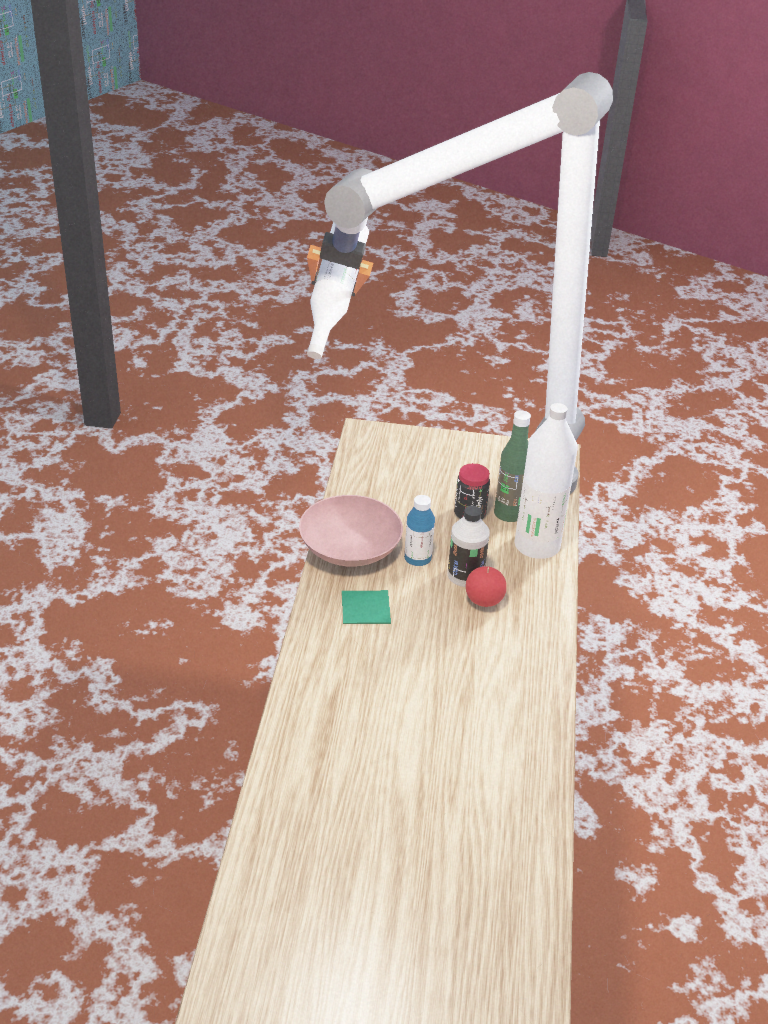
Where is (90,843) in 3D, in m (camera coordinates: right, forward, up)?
(-0.594, 2.526, -0.671)

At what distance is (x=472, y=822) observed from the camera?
73.46 inches

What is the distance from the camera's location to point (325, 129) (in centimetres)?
542.7

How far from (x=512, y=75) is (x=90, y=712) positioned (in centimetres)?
312.7

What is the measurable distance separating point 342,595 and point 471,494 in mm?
333

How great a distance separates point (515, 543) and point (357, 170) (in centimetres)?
74.6

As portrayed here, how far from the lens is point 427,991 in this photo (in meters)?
1.648

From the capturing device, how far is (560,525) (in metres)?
2.317

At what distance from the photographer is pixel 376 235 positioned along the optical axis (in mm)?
4726

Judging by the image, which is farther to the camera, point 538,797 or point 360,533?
point 360,533

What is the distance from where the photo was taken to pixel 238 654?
296.2cm

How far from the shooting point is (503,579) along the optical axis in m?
2.215

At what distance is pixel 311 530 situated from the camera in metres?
2.353

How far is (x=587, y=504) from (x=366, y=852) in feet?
6.034

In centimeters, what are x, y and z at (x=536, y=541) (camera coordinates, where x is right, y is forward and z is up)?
(28.4, 232.6, -5.5)

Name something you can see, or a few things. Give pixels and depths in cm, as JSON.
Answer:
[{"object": "jar", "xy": [472, 489], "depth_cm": 237.2}, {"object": "bowl", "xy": [350, 530], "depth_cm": 238.4}]

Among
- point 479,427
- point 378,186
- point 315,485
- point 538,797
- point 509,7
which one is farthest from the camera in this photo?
point 509,7

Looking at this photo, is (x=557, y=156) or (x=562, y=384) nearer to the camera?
(x=562, y=384)
